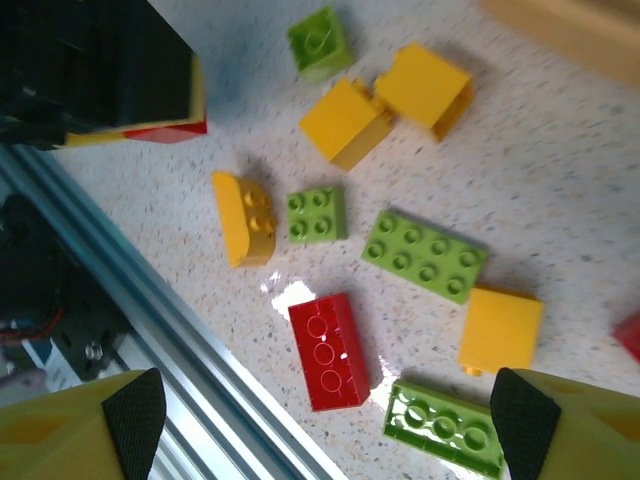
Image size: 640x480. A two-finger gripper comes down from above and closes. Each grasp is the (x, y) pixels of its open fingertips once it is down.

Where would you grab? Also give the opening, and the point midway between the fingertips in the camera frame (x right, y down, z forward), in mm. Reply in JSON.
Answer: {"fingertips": [[296, 184], [348, 251]], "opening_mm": 57, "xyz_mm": [0, -17, 248]}

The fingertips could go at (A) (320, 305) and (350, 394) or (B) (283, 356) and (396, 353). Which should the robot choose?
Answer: B

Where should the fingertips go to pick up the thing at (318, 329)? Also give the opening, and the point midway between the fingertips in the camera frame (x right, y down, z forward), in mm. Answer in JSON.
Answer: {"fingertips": [[287, 369], [390, 323]], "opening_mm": 77, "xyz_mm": [9, 64, 242]}

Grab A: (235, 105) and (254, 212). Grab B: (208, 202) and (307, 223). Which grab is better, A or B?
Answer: B

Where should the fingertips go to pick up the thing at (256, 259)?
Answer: [[241, 165], [269, 273]]

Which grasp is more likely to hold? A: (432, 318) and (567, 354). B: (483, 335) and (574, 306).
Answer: A

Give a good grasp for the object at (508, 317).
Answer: [[445, 315], [555, 344]]

